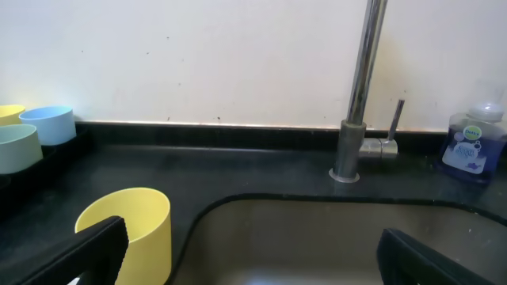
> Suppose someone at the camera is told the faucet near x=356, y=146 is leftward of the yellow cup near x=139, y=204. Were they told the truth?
no
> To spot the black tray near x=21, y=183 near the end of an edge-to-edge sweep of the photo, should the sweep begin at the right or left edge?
right
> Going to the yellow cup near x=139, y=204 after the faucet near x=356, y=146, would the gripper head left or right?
left
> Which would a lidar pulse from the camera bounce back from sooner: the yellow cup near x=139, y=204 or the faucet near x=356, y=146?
the yellow cup
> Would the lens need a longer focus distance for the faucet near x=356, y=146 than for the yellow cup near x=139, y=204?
yes
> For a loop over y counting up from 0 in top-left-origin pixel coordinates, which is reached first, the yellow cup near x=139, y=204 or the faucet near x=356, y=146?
the faucet
